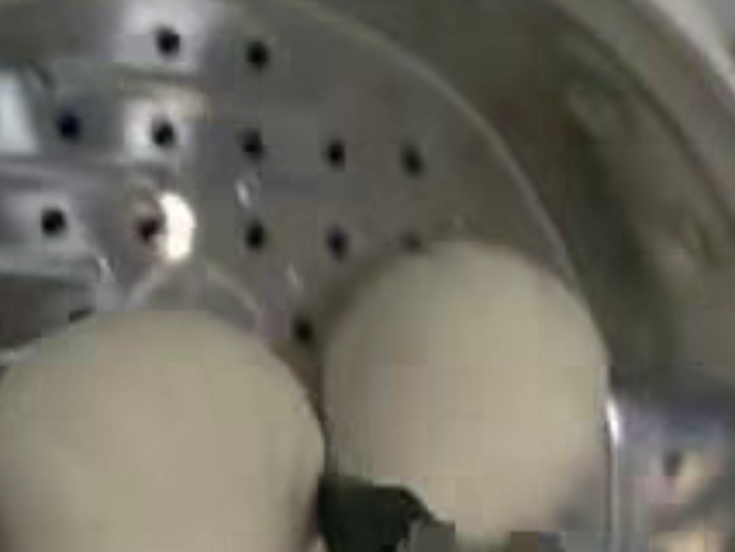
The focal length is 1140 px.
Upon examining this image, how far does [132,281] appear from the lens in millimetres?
271

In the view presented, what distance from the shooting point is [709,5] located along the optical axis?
0.598m

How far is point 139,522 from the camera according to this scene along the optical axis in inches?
8.59

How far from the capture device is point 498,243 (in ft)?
1.065

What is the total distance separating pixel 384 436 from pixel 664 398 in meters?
0.090

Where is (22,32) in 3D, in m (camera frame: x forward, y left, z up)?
(0.249, 0.078, 0.056)

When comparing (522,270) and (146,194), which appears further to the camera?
(522,270)

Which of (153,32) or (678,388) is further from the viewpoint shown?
(678,388)

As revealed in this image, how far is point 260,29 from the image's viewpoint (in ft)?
0.926

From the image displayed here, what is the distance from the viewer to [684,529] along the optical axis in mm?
336

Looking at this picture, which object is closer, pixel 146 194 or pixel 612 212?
pixel 146 194

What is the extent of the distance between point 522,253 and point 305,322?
6.6cm

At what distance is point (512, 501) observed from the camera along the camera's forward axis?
29.3 cm

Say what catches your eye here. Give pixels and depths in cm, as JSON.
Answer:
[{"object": "held baozi", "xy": [150, 457], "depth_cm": 22.3}]

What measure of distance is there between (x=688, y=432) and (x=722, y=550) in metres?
0.031

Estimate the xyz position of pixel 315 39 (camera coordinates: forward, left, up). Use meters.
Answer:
(0.289, 0.014, 0.059)

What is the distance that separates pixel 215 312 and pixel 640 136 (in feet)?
0.361

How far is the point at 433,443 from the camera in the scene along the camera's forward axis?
28.8 centimetres
